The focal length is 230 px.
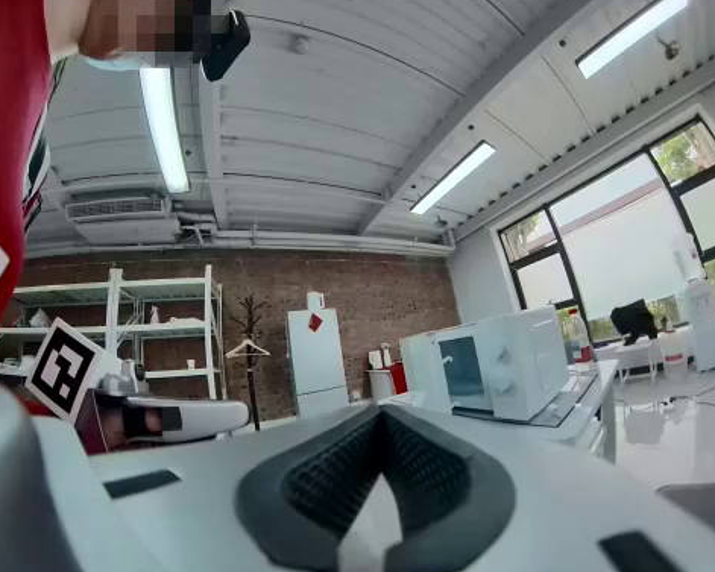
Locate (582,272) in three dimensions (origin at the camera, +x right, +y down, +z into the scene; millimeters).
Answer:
(2866, -208, 2165)

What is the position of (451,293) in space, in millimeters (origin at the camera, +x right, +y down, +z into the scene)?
(1662, 129, 3853)

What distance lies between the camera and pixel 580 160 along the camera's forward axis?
1816 mm

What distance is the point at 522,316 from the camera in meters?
0.438

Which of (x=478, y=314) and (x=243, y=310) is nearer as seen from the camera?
(x=243, y=310)

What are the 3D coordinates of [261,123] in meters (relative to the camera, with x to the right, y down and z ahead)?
(-0.799, -1.314, 1.615)

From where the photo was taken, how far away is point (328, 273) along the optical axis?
123.90 inches

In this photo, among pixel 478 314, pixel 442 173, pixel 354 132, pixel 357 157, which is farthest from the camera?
pixel 478 314

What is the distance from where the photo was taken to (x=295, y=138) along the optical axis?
5.986ft

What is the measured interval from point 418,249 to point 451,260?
2.785ft

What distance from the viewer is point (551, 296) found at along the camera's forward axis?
2556 millimetres

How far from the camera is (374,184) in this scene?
8.267ft

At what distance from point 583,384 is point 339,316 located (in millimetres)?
2729

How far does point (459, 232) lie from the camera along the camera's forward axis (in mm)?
3648

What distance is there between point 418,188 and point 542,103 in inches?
64.84

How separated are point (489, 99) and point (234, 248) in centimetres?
296.9

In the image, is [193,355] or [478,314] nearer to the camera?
[193,355]

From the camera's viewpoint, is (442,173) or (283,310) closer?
(442,173)

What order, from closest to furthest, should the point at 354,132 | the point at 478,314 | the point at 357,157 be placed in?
the point at 354,132 < the point at 357,157 < the point at 478,314

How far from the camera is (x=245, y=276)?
107.76 inches

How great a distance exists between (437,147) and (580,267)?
2401mm

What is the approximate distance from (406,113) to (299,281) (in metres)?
2.231

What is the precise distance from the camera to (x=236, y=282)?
2671 millimetres
